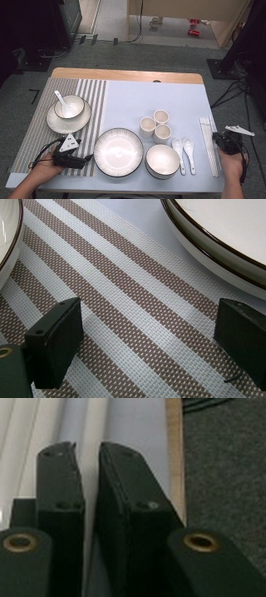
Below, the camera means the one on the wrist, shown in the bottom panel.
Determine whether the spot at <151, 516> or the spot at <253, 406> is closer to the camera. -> spot at <151, 516>
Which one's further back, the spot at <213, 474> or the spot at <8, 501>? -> spot at <213, 474>
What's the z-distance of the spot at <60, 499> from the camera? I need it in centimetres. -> 7.8
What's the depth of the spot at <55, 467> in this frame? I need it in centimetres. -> 8.8
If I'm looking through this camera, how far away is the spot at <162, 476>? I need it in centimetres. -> 11.4
